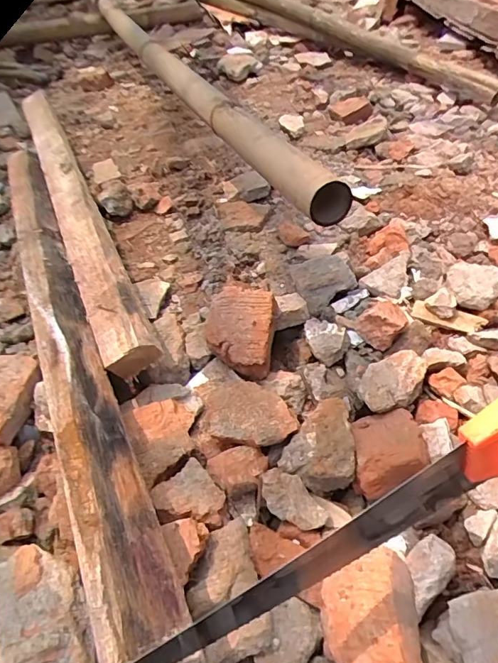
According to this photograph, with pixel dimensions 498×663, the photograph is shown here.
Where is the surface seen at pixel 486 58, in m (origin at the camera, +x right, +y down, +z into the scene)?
(0.604, -0.693, 1.194)

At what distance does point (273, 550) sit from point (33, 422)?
12.56 inches

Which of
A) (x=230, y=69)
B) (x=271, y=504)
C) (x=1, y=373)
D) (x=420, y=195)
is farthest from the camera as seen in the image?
(x=230, y=69)

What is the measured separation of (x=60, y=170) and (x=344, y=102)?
0.654 metres

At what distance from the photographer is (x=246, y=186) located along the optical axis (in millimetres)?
812

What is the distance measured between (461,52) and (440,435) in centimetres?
118.7

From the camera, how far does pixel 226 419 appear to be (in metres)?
0.524

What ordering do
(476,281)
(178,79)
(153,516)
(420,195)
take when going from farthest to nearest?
1. (178,79)
2. (420,195)
3. (476,281)
4. (153,516)

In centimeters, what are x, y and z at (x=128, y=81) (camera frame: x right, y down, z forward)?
(-32.0, -66.2, 125.2)

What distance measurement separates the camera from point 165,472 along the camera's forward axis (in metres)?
0.486

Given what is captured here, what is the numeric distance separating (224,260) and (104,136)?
0.515 meters

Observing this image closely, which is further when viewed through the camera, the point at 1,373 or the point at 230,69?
the point at 230,69

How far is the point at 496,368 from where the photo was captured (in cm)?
56.9

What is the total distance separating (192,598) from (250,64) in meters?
1.274

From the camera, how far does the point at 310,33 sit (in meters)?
1.399

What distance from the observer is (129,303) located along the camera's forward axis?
56.6 cm

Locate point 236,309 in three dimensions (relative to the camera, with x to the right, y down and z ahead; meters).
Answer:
(-0.015, -0.026, 0.575)

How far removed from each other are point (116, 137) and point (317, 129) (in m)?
0.432

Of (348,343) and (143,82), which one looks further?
(143,82)

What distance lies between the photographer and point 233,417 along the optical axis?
0.525 metres

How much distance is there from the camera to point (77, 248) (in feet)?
2.181

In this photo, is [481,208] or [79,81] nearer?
[481,208]

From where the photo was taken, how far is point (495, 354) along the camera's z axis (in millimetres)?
583
